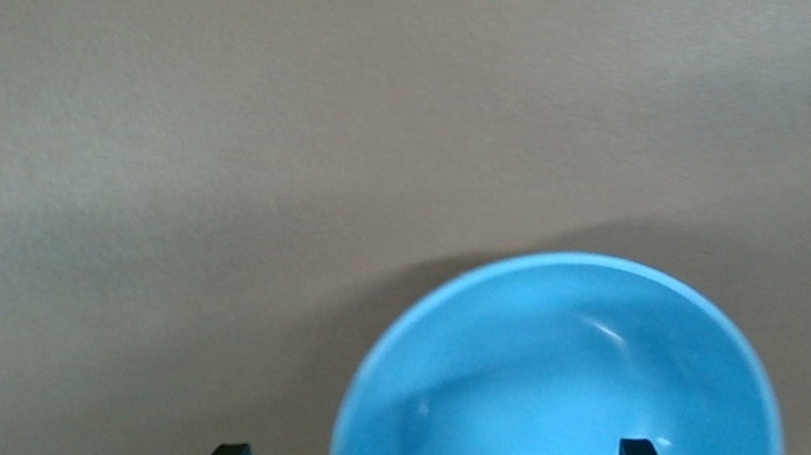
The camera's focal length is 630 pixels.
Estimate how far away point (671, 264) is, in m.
0.232
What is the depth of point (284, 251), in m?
0.221
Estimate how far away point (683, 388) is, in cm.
21.4
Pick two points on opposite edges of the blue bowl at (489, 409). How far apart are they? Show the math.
Actual size ≈ 13.2 cm
Edges: (335, 425), (779, 425)
Size in the image = 779 - 335 = 444 px
